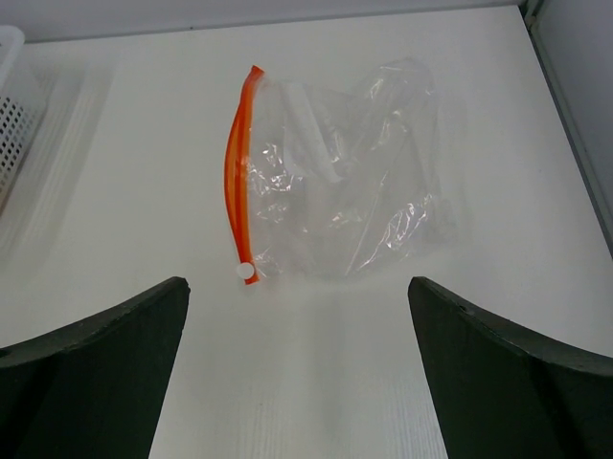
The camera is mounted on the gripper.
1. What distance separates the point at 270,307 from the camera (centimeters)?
roughly 40.6 centimeters
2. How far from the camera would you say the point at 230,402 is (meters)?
roughly 0.368 meters
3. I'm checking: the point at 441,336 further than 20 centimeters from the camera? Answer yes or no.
no
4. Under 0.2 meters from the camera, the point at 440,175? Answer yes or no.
no
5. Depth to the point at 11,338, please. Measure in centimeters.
roughly 41.8 centimeters
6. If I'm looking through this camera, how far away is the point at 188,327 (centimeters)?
roughly 40.5 centimeters
